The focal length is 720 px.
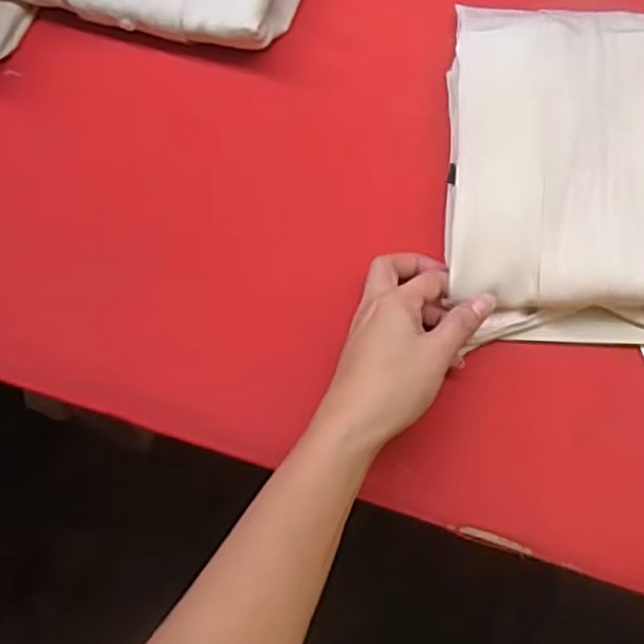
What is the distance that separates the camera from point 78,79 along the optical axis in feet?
1.836

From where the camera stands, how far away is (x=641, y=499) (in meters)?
0.428

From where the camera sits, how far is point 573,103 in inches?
17.49

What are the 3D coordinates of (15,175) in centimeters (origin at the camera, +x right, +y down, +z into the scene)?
(-21.0, -11.0, 56.2)

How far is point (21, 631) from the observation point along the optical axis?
136.2cm

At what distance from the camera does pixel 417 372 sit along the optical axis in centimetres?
39.8

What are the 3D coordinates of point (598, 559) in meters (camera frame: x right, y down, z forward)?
(0.169, 0.142, 0.427)

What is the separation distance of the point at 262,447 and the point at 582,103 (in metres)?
0.303

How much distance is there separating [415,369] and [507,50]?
229mm

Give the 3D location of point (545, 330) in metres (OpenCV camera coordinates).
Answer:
(0.149, 0.004, 0.456)

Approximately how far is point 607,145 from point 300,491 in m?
0.286

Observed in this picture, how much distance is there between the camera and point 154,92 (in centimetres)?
55.2

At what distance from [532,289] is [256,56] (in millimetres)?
269

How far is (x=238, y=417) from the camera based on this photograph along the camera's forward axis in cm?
49.2

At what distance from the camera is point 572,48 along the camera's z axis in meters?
0.456

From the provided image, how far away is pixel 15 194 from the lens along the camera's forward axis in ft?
1.841
